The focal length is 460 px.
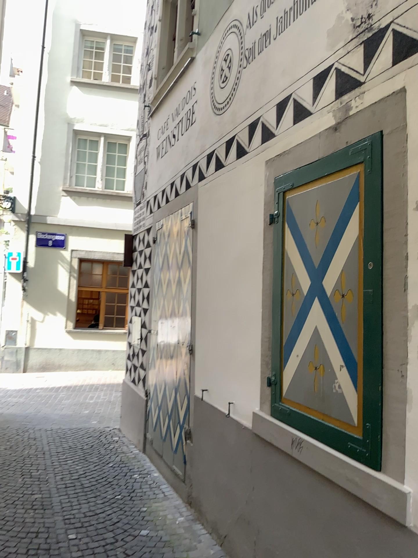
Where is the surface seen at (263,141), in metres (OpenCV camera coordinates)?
(0.38, -0.90, 3.19)

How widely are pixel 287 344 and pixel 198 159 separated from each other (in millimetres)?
2274

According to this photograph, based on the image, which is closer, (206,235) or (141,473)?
(206,235)

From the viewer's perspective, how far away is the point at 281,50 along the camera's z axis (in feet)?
9.75

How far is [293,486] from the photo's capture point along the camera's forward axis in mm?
2635

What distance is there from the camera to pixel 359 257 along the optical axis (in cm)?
223

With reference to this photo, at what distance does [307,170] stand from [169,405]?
10.1 ft

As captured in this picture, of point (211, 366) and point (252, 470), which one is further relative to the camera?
point (211, 366)

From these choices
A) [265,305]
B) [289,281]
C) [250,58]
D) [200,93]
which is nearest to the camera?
[289,281]

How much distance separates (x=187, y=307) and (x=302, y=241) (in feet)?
6.84

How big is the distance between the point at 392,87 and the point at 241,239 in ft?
5.42

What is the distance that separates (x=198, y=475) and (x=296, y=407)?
180cm

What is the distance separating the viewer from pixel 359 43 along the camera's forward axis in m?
2.26

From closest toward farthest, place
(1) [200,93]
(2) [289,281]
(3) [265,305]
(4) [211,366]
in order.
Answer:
(2) [289,281]
(3) [265,305]
(4) [211,366]
(1) [200,93]

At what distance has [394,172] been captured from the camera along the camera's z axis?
203cm

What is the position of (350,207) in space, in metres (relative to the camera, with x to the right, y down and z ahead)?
(0.71, -0.33, 2.31)

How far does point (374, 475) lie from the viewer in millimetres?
2021

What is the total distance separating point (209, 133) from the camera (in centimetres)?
417

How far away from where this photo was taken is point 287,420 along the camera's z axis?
109 inches

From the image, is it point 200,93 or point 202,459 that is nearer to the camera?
point 202,459

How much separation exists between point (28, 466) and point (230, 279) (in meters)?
3.07

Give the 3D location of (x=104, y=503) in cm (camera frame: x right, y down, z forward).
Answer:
(-90, 201, 404)

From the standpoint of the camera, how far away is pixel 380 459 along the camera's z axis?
2037 millimetres
